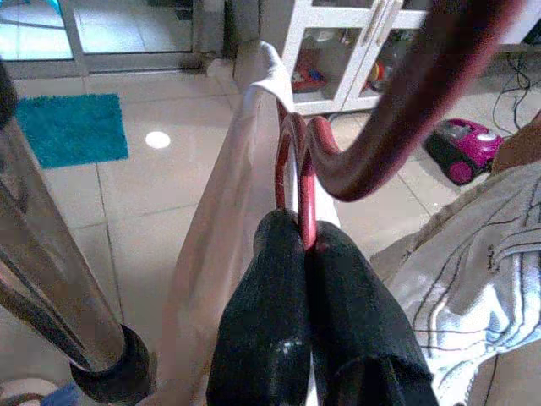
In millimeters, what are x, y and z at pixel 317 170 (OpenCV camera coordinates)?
(8, -6, 61)

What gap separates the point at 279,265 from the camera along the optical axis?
0.07 meters

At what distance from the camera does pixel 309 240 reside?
0.261ft

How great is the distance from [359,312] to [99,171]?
1093 mm

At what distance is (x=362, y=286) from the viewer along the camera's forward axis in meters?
0.07

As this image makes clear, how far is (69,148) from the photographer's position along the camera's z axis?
3.421 ft

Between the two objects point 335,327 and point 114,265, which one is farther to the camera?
point 114,265

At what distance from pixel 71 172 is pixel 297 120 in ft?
3.55

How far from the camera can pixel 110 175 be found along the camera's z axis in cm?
100.7

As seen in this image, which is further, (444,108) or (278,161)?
(278,161)

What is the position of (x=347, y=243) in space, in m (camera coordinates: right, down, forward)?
(0.017, 0.009, 0.078)

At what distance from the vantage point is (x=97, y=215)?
93.2 centimetres

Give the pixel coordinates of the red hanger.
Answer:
(308,200)

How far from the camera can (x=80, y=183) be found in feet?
3.21

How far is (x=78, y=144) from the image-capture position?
3.463 feet

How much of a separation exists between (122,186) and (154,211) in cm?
12.8

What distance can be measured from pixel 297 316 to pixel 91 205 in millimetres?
1022
